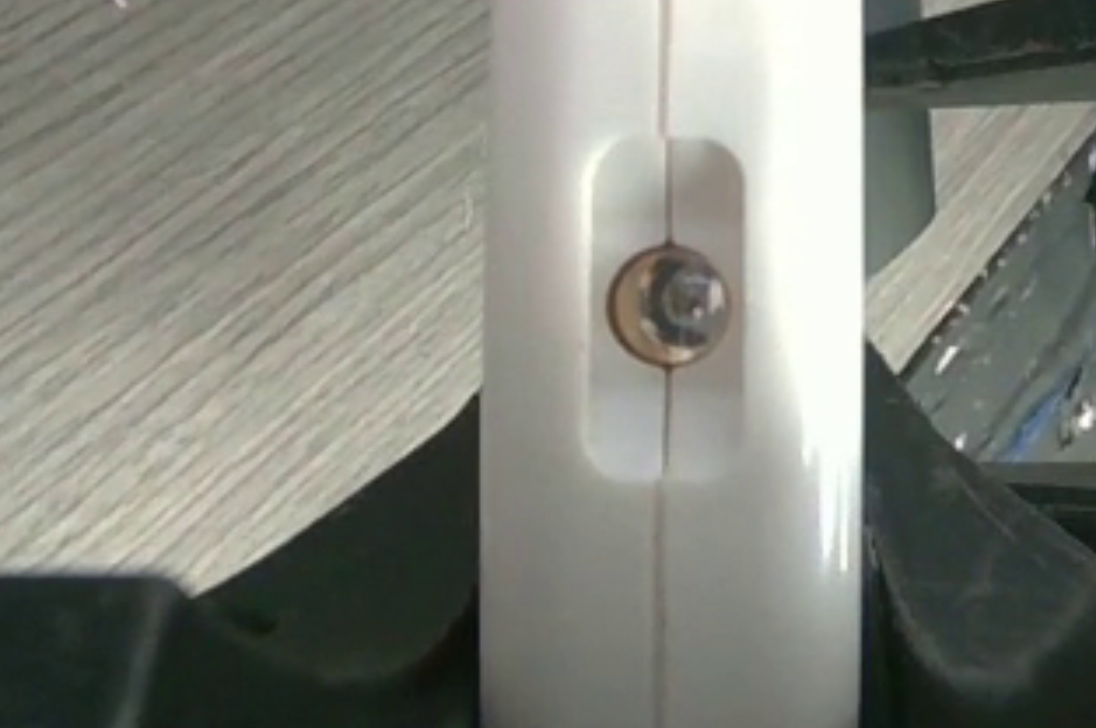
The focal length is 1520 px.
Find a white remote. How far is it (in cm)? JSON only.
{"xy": [670, 267], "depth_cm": 7.7}
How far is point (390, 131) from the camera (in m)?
0.225
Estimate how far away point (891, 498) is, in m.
0.093
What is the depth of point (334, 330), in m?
0.222
